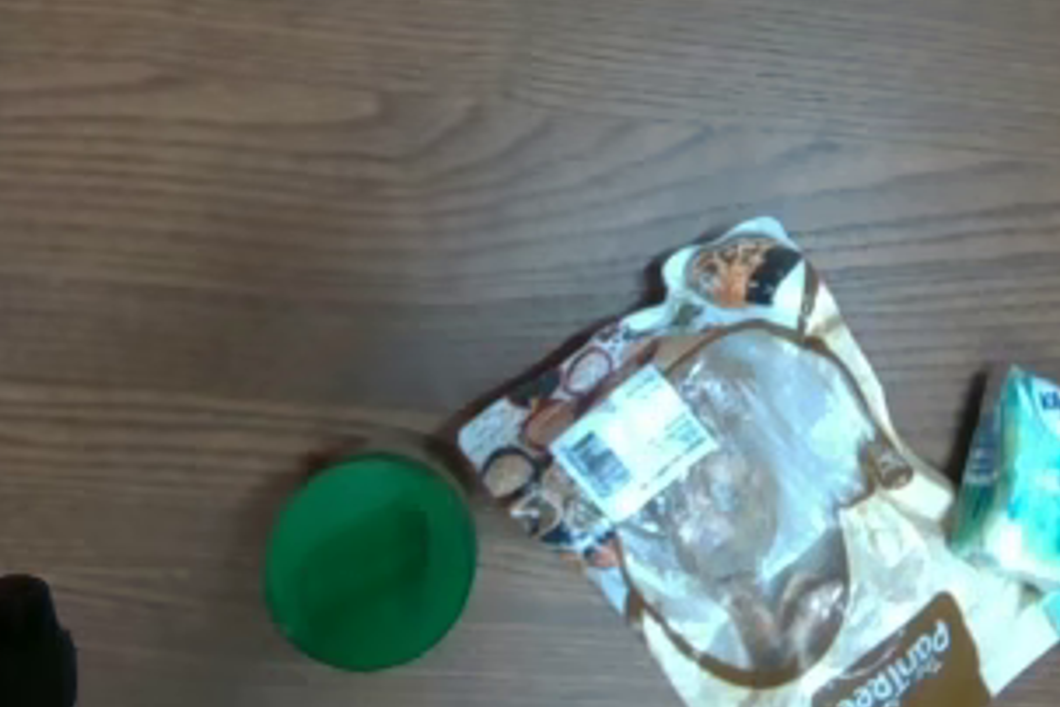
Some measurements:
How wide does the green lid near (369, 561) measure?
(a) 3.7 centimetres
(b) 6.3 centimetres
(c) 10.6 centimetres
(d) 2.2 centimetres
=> (b) 6.3 centimetres
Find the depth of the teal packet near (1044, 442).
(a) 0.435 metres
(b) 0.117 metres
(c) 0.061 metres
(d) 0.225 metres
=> (a) 0.435 metres
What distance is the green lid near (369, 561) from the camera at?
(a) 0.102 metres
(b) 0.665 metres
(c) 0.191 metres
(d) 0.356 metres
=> (d) 0.356 metres
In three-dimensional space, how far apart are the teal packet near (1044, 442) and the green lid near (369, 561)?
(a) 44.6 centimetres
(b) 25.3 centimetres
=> (b) 25.3 centimetres
